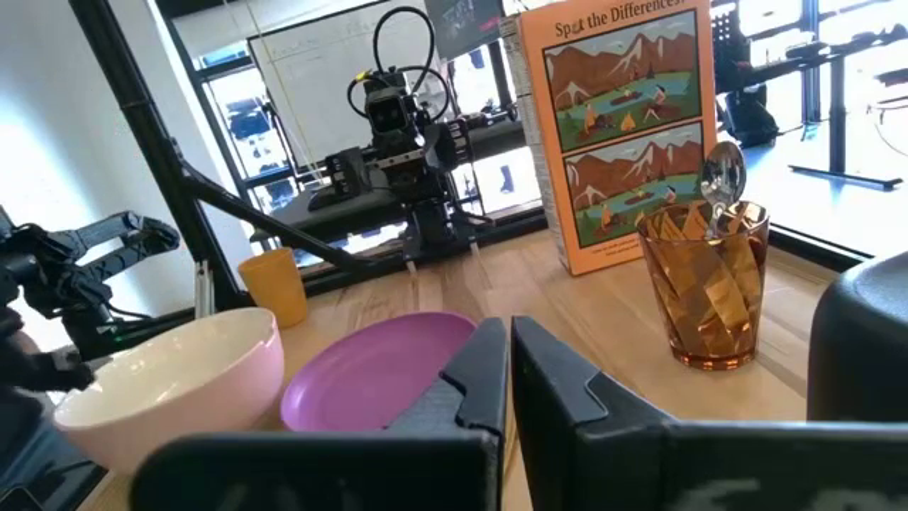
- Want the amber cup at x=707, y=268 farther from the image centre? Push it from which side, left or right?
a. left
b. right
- a
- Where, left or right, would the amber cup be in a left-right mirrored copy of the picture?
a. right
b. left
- b
